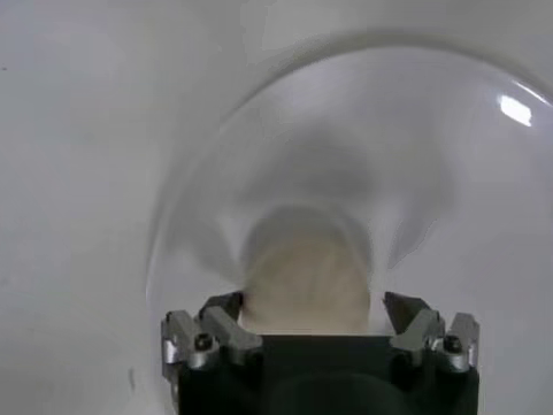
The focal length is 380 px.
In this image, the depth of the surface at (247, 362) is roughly 14.4 cm.
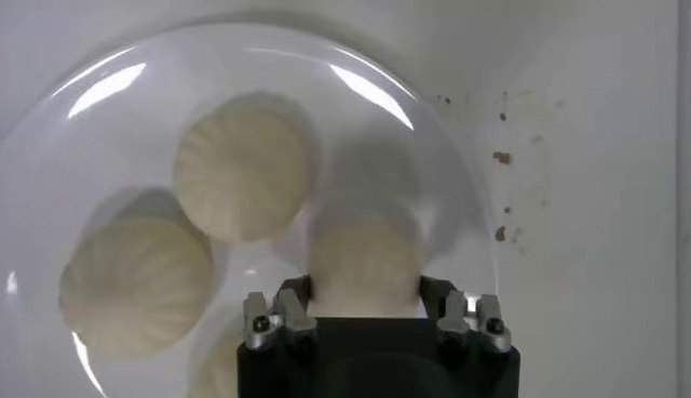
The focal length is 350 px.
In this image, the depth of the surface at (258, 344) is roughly 14.1 cm.
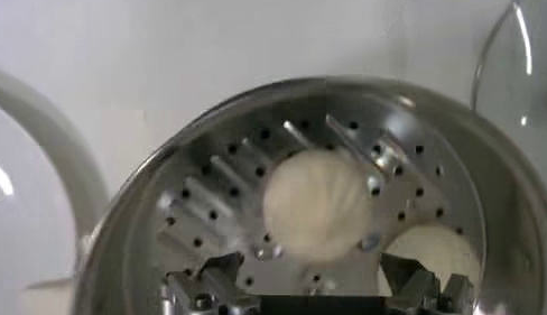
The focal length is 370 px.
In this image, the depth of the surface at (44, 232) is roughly 38.4 cm.
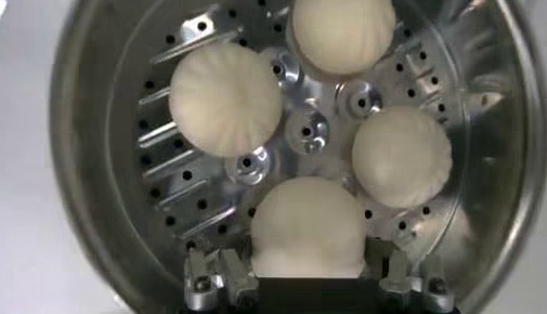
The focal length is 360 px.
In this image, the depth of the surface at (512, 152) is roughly 21.7 cm.
